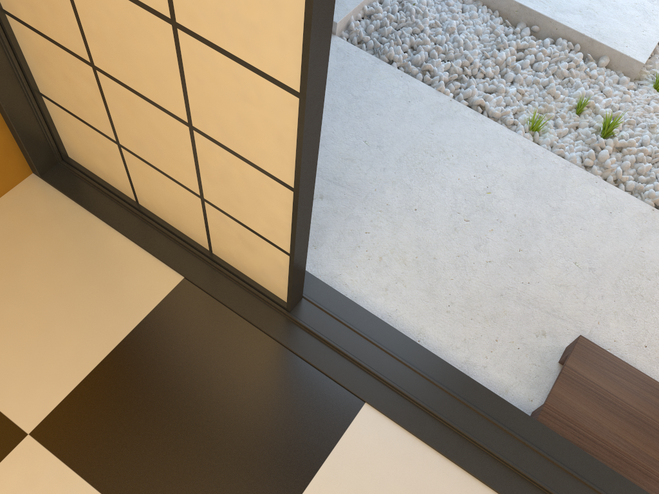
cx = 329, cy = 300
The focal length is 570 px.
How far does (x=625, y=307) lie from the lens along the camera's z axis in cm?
199

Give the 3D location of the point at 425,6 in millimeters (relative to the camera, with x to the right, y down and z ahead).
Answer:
(454, -1401, 2701)

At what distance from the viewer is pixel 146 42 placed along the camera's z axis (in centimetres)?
115

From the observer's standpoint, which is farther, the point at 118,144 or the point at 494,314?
the point at 494,314

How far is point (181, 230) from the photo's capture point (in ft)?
5.78

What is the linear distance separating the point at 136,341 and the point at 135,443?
291mm

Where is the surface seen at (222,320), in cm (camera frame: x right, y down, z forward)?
(-31, 6, 167)

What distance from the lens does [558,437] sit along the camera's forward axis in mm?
1591

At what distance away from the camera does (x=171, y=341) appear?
162 cm

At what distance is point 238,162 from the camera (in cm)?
128

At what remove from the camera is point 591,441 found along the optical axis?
1.64 m

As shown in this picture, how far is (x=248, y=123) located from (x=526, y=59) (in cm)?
191

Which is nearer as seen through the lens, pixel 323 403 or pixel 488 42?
pixel 323 403

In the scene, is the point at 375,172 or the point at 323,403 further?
the point at 375,172

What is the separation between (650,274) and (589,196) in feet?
1.24

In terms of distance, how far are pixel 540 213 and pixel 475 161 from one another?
0.33 m

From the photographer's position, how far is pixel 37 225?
69.4 inches

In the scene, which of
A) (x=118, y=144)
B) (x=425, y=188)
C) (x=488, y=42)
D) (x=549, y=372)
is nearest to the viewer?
(x=118, y=144)

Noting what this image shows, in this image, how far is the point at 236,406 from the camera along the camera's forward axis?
1553 mm

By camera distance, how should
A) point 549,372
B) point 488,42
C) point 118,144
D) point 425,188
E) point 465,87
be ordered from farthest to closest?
1. point 488,42
2. point 465,87
3. point 425,188
4. point 549,372
5. point 118,144

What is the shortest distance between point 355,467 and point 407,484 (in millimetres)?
142

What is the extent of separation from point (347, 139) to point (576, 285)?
3.33 ft

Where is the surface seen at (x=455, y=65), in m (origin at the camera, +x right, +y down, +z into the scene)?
(0.56, -1.04, 2.51)
